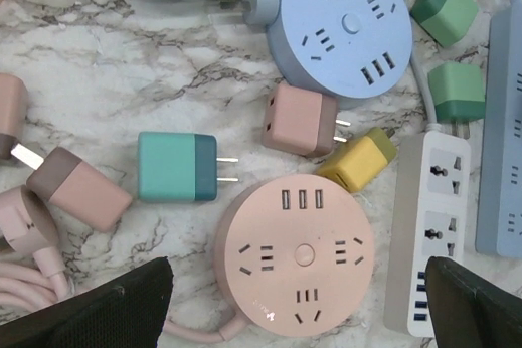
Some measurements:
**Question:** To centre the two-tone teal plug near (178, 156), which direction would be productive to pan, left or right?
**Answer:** left

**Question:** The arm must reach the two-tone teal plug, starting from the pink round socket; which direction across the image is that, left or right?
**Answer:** left

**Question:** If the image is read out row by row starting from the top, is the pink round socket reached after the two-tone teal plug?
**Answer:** yes

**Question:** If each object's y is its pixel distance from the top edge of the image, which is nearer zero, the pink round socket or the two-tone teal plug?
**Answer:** the two-tone teal plug

